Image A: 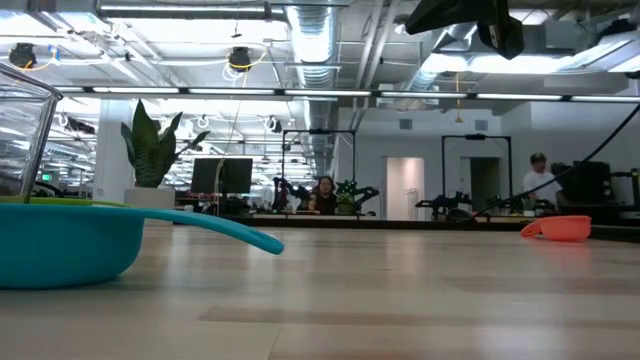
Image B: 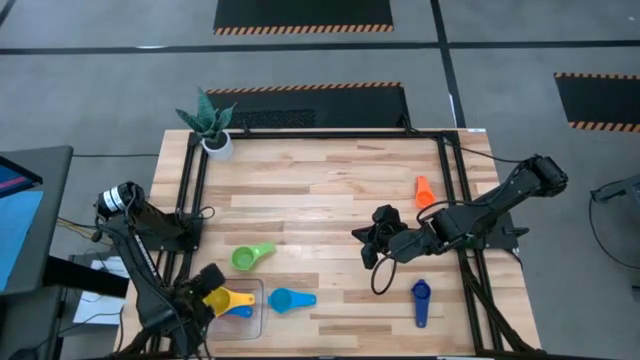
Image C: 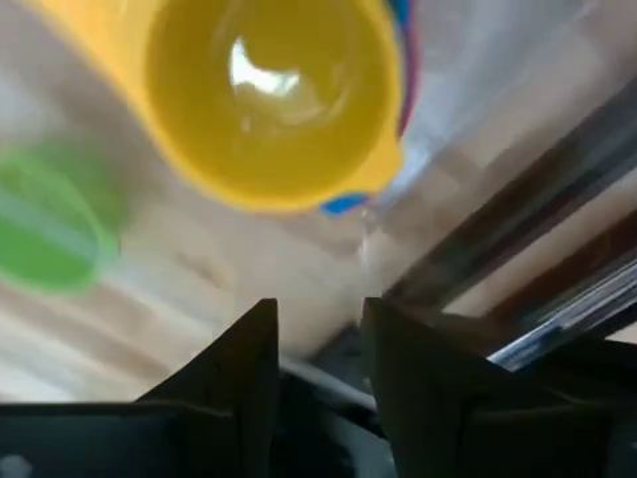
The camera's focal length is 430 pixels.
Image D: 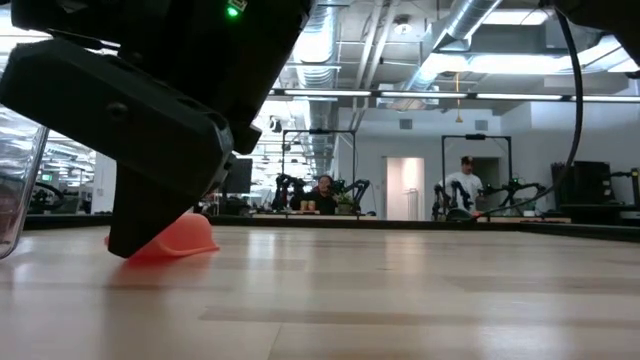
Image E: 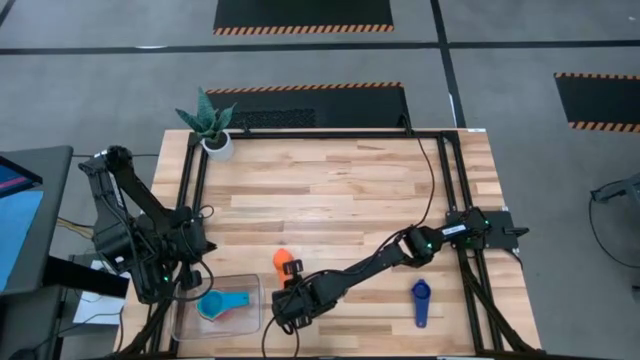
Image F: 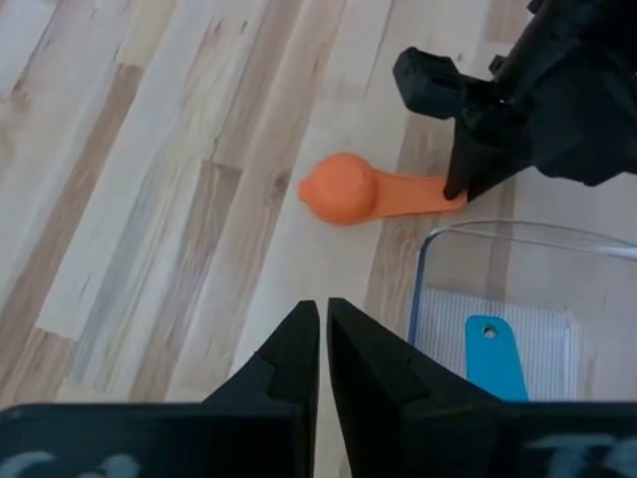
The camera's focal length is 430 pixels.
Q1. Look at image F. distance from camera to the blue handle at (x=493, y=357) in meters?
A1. ~0.280 m.

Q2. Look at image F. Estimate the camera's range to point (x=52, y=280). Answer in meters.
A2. ~0.358 m.

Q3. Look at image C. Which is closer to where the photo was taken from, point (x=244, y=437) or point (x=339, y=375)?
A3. Point (x=244, y=437).

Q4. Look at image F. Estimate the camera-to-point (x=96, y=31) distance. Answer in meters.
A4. ~0.436 m.

